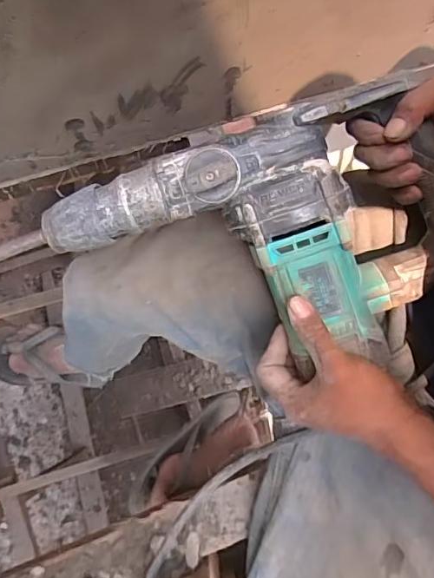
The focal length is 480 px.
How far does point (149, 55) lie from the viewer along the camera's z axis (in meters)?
0.45

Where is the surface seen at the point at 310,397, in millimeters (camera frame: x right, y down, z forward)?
(73, 75, 417)

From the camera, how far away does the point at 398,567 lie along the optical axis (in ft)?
1.57

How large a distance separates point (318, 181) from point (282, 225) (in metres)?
0.05

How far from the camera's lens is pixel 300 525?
511mm

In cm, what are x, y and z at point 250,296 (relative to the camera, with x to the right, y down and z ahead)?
(3.4, -0.3, 51.4)

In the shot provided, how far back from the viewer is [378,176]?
40.7 cm

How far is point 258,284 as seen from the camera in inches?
20.09

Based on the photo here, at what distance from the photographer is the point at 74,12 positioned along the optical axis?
0.37m

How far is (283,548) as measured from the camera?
20.10 inches

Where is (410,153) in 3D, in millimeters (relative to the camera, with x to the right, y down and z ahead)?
(159, -117, 386)

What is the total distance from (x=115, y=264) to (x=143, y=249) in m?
0.04

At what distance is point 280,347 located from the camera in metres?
0.46

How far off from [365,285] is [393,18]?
349 millimetres

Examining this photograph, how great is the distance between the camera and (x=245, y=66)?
0.53m

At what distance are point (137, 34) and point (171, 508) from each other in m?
0.47

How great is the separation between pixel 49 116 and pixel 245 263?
266 mm
